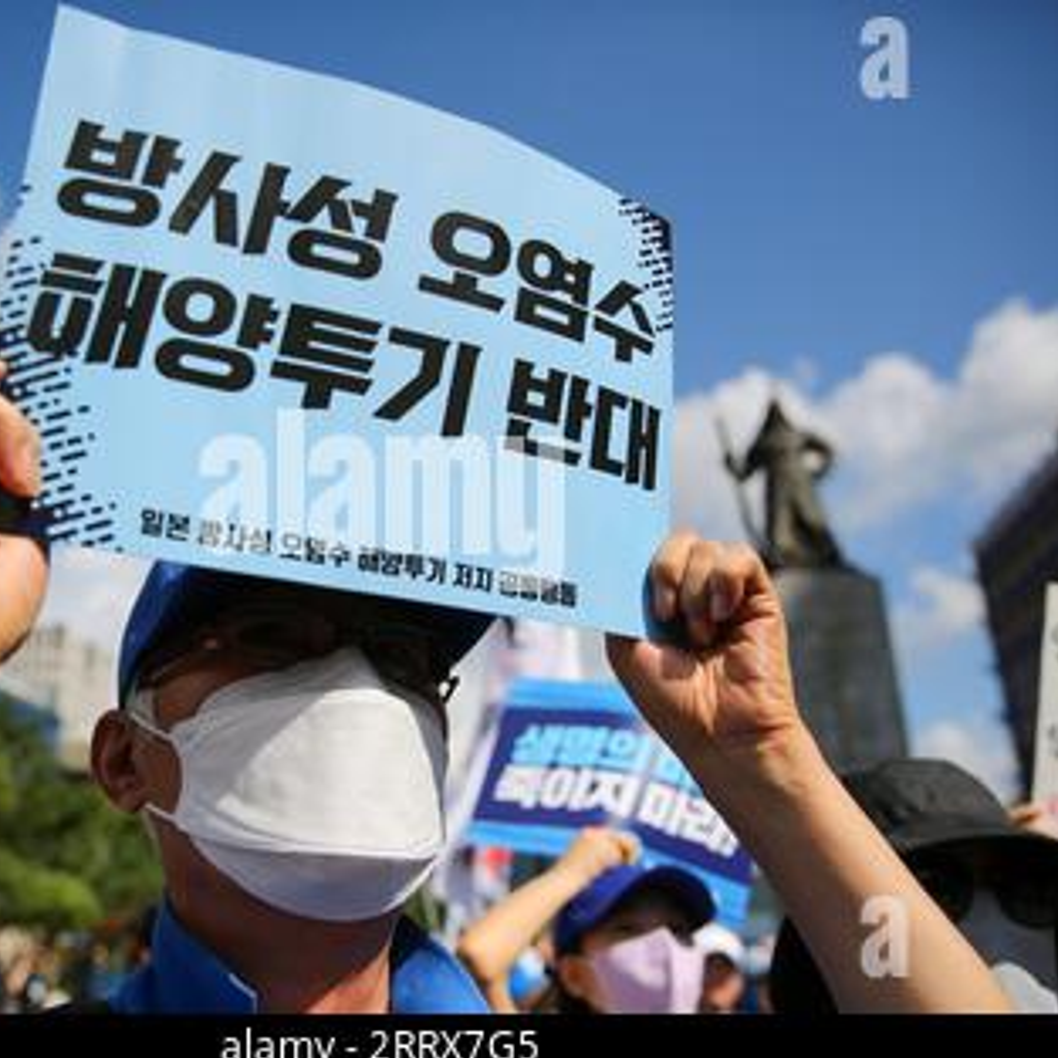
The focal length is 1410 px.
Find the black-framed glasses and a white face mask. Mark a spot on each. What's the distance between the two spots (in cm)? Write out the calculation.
Black-framed glasses: pixel (305, 640), depth ≈ 75.4 cm
White face mask: pixel (312, 785), depth ≈ 73.0 cm
Offset across the image ≈ 7.4 cm
Depth offset = 75.4 - 73.0 = 2.4 cm
Straight-line distance = √(offset across the image² + depth offset²) = √(7.4² + 2.4²) = 7.8 cm
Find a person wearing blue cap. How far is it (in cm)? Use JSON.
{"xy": [599, 931], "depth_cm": 139.7}
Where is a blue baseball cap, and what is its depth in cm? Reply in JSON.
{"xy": [221, 586], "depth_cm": 74.0}
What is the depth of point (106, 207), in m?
0.66
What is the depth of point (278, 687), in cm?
74.2
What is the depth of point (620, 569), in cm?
73.2
